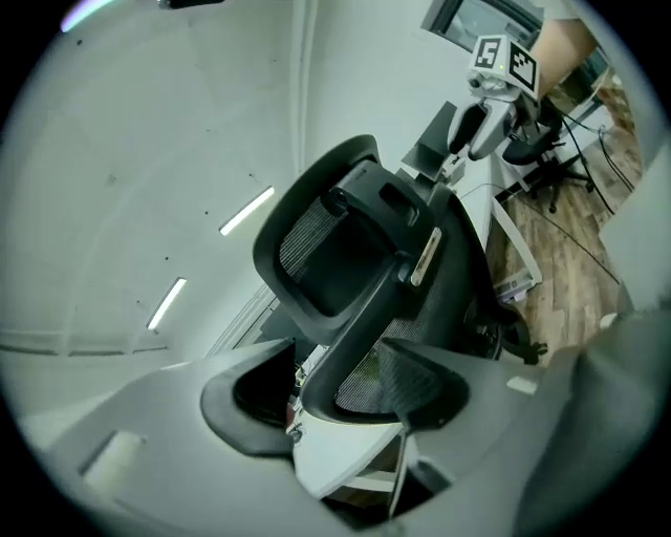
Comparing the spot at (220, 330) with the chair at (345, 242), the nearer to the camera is the chair at (345, 242).
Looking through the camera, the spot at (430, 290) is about 232 mm away.
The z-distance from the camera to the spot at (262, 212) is 2958 mm.
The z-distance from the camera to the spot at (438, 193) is 252 mm.
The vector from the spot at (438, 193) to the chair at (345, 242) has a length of 216 mm.
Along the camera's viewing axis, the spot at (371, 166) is 154 mm out.
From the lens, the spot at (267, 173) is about 2507 mm away.
